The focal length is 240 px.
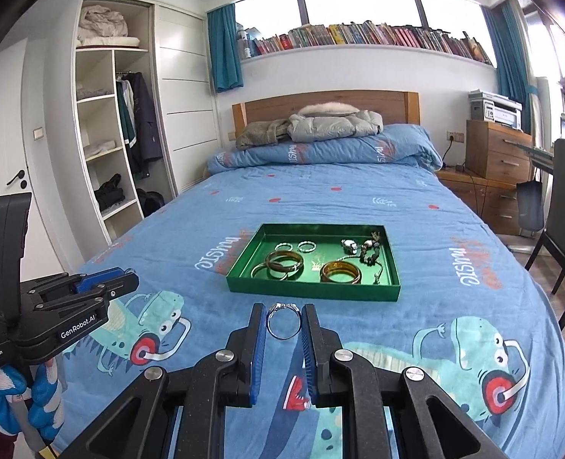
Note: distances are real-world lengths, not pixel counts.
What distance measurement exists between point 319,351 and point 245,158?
1.573 metres

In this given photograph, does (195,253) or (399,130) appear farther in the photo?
(399,130)

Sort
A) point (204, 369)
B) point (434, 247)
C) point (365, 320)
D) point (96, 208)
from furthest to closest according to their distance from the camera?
point (96, 208)
point (434, 247)
point (365, 320)
point (204, 369)

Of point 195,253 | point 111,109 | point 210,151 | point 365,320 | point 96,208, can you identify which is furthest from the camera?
point 210,151

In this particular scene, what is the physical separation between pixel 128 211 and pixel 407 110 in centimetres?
219.9

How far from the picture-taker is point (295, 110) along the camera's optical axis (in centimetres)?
176.5

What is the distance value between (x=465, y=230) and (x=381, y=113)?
1411 mm

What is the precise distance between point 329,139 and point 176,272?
48.19 inches

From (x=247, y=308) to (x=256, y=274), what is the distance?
94mm

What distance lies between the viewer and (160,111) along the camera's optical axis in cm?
139.1

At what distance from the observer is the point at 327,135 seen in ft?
4.438

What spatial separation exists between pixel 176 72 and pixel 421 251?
2.018 meters

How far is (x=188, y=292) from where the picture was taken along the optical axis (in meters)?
0.432

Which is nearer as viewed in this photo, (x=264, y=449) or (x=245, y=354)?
(x=245, y=354)

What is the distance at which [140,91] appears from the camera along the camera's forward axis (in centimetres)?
123.6

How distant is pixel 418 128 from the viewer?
1.356 m

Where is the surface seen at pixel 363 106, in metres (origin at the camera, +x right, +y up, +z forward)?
(0.626, 0.975, 1.583)

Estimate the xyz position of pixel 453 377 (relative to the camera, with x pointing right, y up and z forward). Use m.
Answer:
(0.221, -0.183, 0.195)

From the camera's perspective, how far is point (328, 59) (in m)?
1.530

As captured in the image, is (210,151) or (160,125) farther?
(210,151)

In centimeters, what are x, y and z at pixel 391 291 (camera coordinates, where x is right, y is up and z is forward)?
(17.4, -9.7, 33.7)

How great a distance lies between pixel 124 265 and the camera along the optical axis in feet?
1.902

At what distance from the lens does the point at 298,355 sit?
28.3 centimetres
